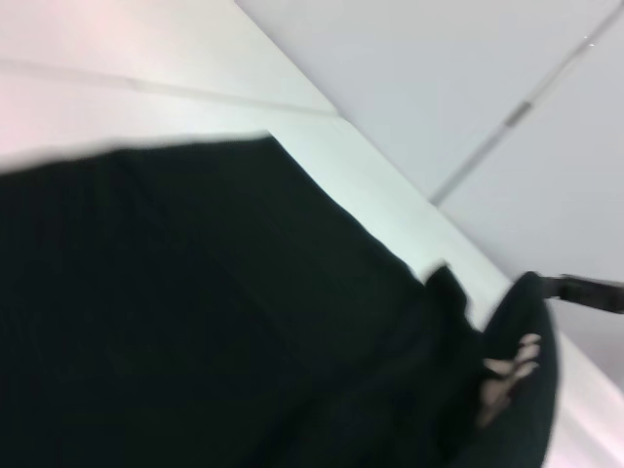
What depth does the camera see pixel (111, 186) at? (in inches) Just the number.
15.3
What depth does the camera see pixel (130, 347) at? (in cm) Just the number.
30.0
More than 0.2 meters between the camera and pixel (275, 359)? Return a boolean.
True
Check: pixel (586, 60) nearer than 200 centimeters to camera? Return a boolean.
True
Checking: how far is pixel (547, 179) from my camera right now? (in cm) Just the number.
80.4
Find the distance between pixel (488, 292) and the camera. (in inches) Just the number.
28.9
